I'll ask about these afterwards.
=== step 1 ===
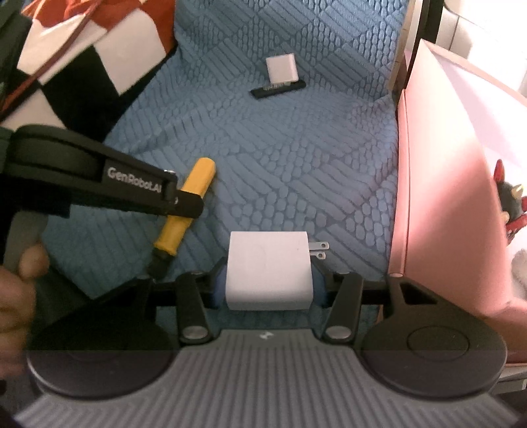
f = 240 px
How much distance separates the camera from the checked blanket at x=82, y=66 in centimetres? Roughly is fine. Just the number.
20
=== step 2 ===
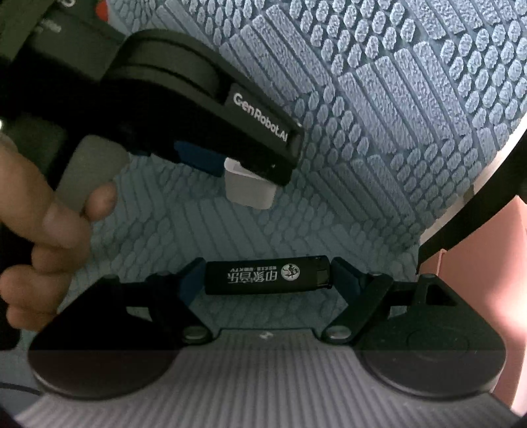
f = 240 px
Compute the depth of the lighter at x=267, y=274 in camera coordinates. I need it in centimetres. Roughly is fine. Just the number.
12
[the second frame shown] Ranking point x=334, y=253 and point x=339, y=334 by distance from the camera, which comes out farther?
point x=334, y=253
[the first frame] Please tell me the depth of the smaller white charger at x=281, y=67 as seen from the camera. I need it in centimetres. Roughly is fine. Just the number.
33
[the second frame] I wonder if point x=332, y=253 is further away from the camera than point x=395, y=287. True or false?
True
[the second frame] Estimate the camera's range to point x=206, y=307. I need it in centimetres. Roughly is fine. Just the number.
15
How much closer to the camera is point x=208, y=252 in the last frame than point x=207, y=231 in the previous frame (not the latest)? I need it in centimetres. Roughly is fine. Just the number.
3
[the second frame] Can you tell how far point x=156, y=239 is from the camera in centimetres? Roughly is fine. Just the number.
17
